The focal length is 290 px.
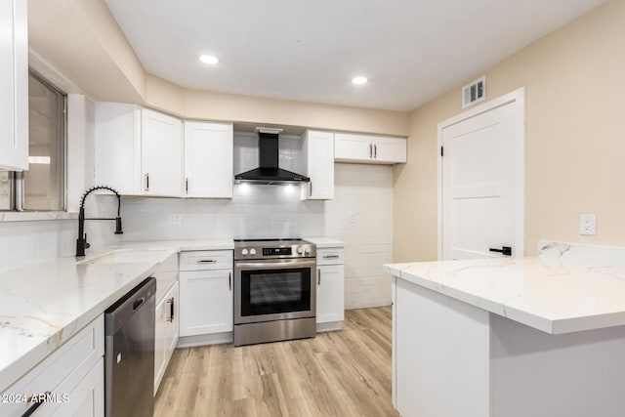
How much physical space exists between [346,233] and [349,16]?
98.1 inches

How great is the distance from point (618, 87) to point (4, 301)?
295 cm

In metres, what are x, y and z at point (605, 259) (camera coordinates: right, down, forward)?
(1.61, 0.28, 1.60)

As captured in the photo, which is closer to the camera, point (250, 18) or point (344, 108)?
point (250, 18)

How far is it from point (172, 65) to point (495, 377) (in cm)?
287

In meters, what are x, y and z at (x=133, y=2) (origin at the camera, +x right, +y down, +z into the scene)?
(-1.01, -1.16, 1.65)

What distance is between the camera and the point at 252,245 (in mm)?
2805

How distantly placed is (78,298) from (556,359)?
1.86 m

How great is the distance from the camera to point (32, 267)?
5.27 ft

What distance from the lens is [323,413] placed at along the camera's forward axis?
1.82m

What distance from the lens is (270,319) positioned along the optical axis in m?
2.80

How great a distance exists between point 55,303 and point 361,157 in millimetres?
2980

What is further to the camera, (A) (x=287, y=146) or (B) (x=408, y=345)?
(A) (x=287, y=146)

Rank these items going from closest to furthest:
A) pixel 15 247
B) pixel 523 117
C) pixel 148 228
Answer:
pixel 15 247 < pixel 523 117 < pixel 148 228

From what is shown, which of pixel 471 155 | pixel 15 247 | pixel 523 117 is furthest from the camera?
pixel 471 155

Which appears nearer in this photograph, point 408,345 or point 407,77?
point 408,345

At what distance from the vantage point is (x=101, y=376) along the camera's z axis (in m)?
1.09

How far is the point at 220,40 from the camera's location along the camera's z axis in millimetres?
2037

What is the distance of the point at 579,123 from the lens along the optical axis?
1773 millimetres

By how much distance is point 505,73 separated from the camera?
226cm

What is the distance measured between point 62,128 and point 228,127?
133 cm

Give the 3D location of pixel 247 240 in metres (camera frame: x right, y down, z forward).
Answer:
(-0.73, 0.36, 3.28)

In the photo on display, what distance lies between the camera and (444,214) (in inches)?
115
